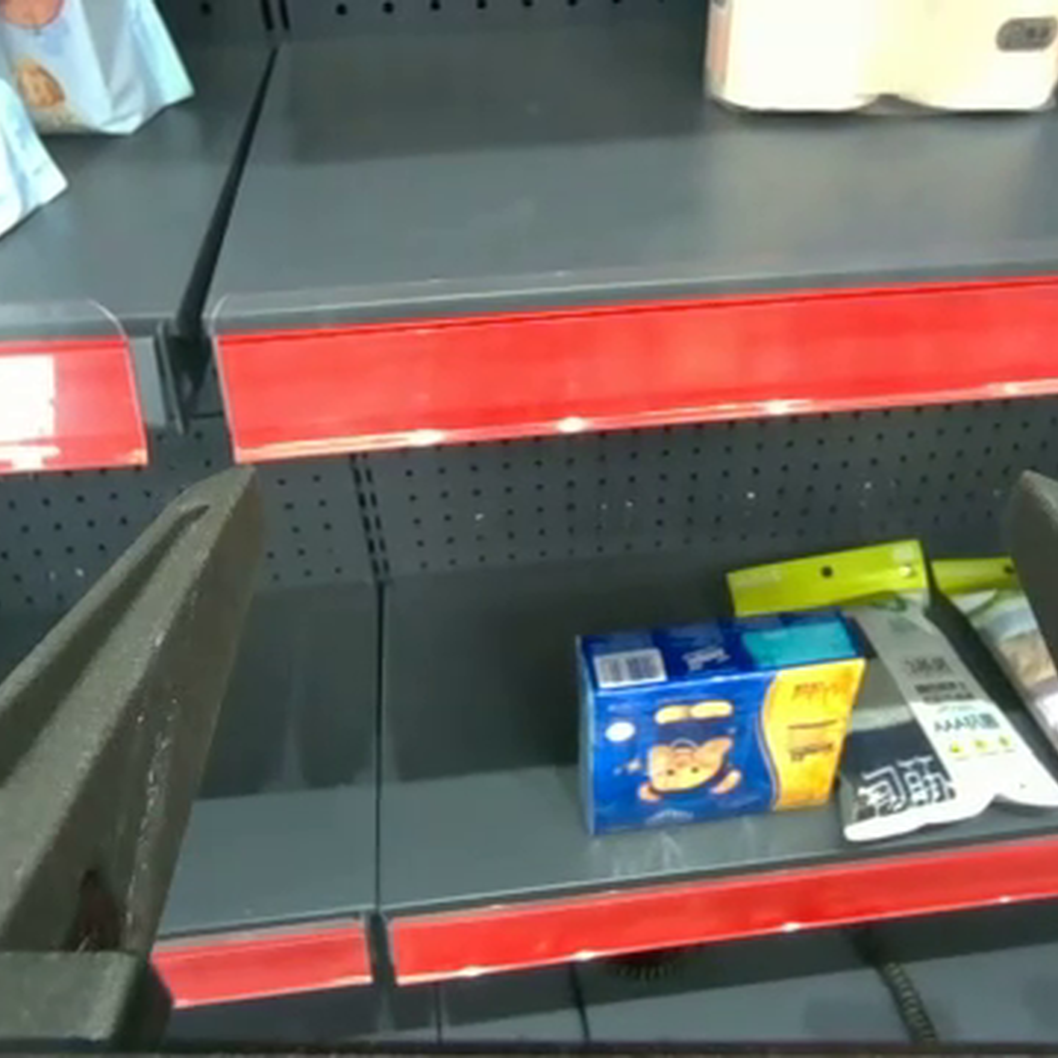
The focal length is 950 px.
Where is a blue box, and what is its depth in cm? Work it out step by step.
Position in the image: (718, 700)
Edges: (582, 736), (851, 705)
Apparent span = √((851 − 582)² + (736 − 705)²) = 271 px
Actual span ≈ 16.3 cm
Distance = focal length × actual span / apparent span = 950 × 16.3 / 271 = 57.1 cm
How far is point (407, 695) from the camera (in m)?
0.706
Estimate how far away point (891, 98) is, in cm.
42.0
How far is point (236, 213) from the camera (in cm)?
35.0
